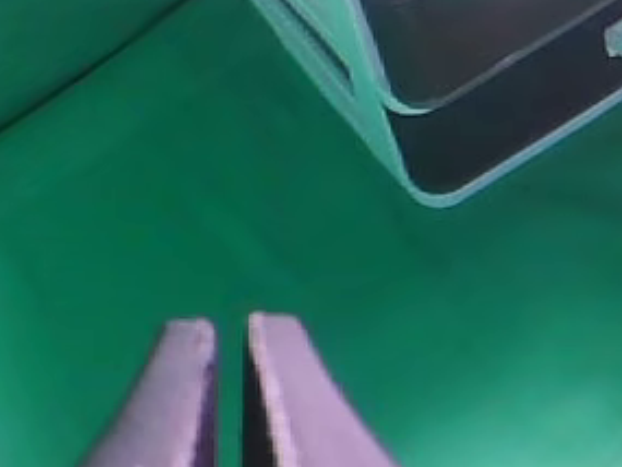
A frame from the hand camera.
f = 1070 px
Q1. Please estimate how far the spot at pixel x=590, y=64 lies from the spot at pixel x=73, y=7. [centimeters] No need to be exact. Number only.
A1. 31

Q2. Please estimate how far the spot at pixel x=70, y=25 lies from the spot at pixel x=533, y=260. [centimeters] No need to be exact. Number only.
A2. 32

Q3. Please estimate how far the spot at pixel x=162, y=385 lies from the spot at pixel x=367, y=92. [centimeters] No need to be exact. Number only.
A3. 44

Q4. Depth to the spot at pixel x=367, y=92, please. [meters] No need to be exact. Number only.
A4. 0.53

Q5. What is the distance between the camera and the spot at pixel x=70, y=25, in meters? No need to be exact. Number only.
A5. 0.67

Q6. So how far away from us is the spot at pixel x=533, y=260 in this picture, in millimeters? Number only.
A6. 571

